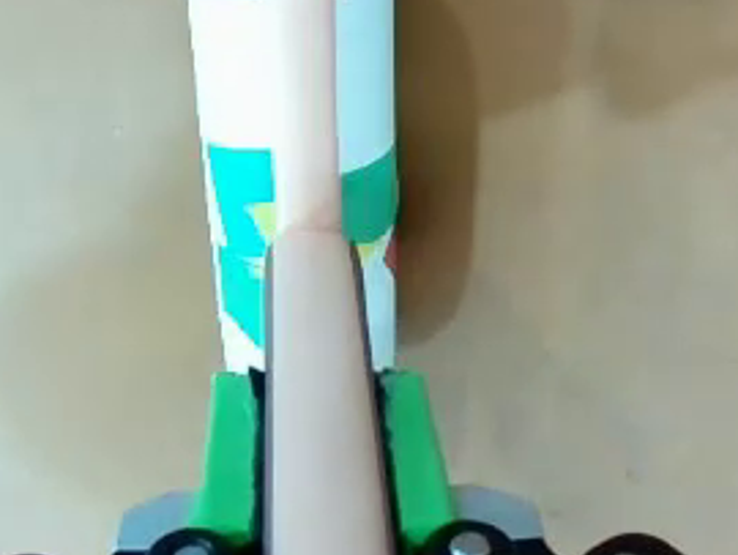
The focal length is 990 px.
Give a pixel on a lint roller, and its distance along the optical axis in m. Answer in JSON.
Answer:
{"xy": [293, 116], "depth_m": 0.169}

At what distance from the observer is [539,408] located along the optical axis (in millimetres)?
243

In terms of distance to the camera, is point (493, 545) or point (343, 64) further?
point (343, 64)

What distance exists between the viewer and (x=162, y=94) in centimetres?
26.7

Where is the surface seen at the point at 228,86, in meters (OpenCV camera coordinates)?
(-0.027, -0.036, 0.186)

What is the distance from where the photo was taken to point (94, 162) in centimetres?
29.8

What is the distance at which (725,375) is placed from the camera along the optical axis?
209mm

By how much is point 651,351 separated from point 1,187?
232mm

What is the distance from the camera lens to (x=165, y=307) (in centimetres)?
31.0

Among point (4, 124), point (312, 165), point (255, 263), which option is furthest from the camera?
point (4, 124)

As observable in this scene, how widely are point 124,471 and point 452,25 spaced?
238 mm

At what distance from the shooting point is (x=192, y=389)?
321 mm

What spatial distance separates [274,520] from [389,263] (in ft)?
0.383

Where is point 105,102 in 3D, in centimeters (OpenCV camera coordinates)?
(-7.8, -5.1, 28.2)

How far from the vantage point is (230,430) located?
0.136 meters

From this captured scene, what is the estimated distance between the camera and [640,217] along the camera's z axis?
0.204 m

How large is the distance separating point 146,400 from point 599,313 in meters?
0.181

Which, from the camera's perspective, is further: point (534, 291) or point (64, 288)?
point (64, 288)
